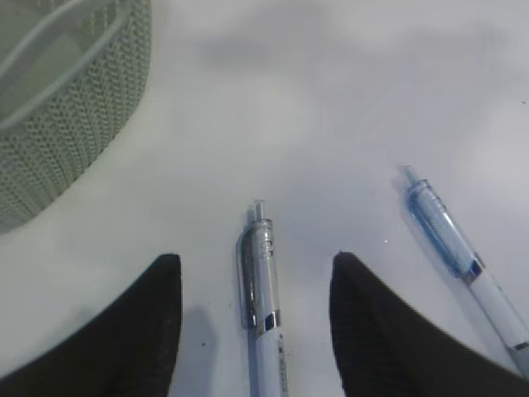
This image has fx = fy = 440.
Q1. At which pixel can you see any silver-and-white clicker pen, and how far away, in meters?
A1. (261, 307), 0.189 meters

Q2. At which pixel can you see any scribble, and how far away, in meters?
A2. not in this picture

